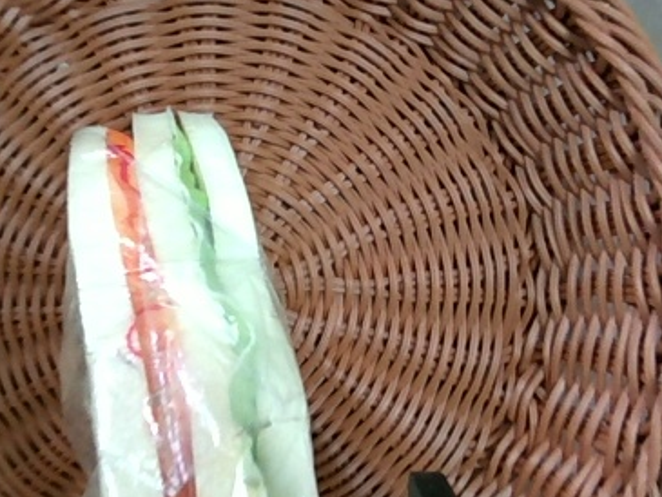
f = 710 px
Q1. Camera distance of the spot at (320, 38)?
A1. 0.239 m

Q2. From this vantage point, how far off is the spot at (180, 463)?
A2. 0.149 m

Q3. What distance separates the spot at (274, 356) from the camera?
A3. 0.173 m

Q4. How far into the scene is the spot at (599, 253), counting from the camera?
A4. 0.236 m

